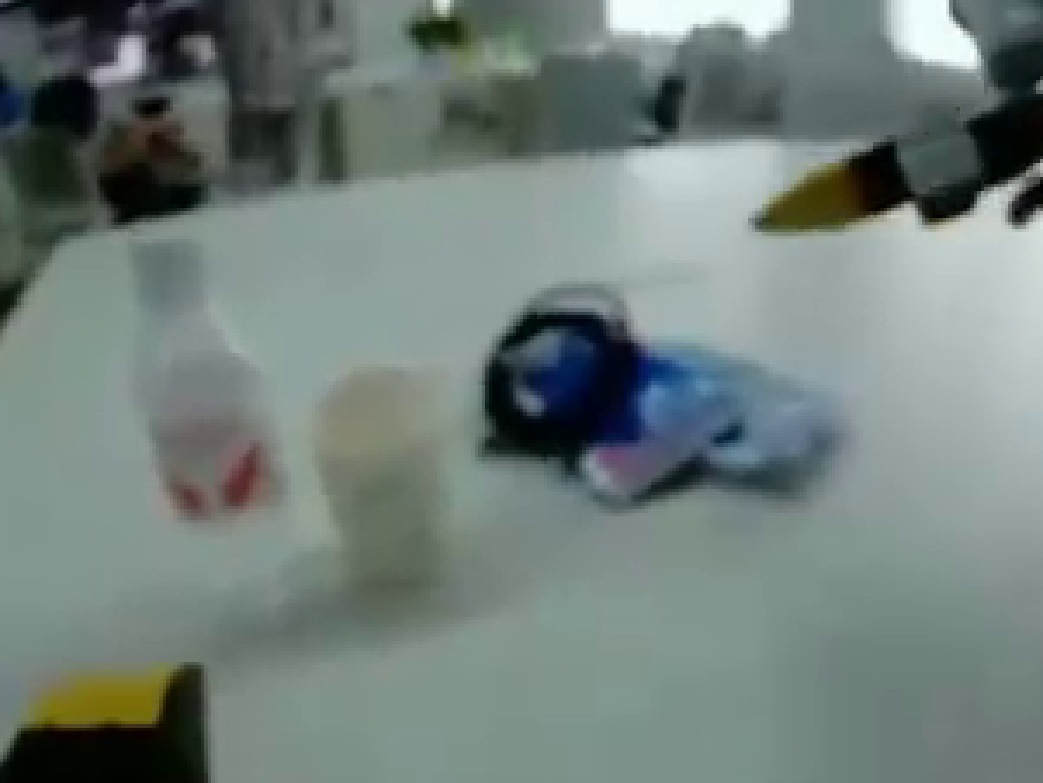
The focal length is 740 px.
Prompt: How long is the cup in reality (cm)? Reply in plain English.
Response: close to 10.3 cm

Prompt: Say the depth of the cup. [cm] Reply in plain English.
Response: 30.8 cm from the camera.

